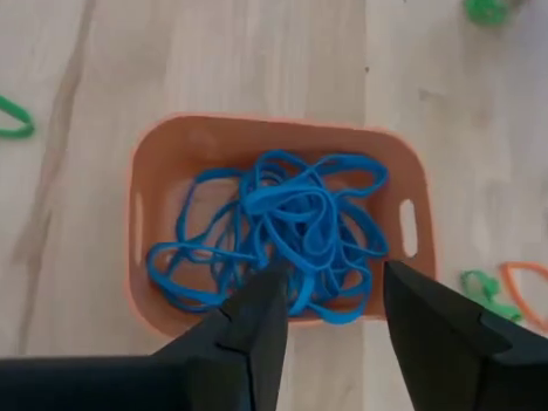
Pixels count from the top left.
Straight-line range from the fingertips to the orange basket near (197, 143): twelve centimetres.
